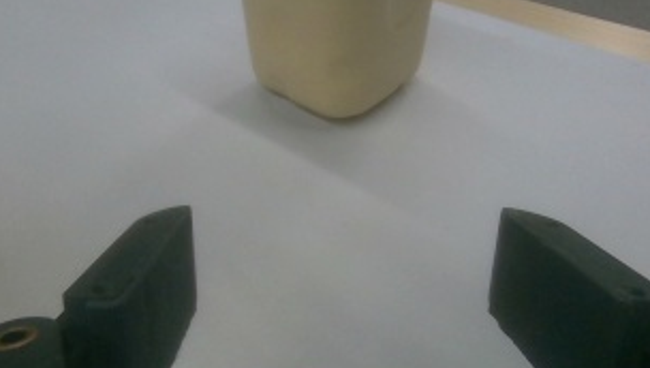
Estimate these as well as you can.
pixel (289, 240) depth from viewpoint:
20.6 centimeters
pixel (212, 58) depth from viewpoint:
31.6 centimeters
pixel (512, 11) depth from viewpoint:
41.7 centimeters
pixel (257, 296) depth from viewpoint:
18.5 centimeters
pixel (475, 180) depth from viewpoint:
23.6 centimeters
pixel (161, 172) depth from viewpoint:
23.6 centimeters
